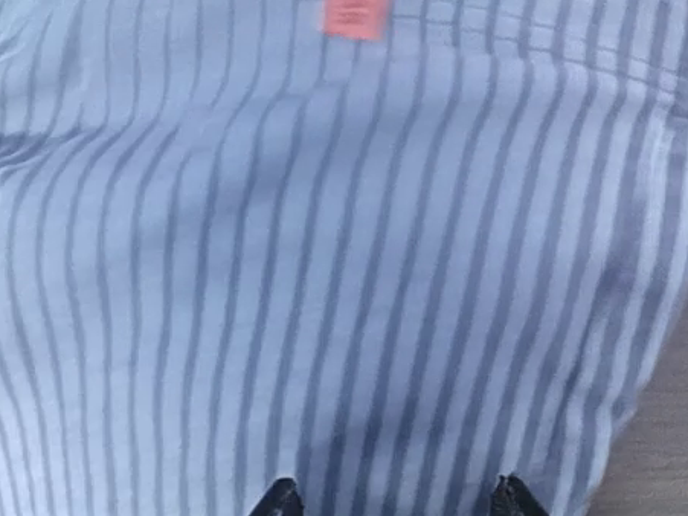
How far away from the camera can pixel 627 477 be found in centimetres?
9.8

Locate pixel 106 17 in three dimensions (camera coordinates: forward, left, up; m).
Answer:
(0.091, 0.050, 0.048)

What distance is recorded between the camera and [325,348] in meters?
0.096

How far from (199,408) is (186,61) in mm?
67

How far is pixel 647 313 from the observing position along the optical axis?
0.092 m

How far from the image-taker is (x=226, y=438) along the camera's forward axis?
0.326 feet

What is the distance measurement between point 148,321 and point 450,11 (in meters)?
0.083

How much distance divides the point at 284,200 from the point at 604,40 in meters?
0.069

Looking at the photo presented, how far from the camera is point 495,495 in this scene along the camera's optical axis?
94 mm

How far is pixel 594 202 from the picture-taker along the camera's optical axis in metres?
0.090

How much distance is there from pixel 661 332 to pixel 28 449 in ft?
0.475

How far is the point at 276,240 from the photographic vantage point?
0.094 m

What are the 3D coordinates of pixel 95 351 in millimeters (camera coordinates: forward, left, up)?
(99, 52, -20)

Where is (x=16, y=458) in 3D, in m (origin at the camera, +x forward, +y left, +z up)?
(0.104, 0.081, -0.050)

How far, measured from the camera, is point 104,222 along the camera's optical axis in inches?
3.73

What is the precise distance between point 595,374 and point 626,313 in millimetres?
14

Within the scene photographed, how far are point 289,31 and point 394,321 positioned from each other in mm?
57

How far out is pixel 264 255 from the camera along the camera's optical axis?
9.4 centimetres
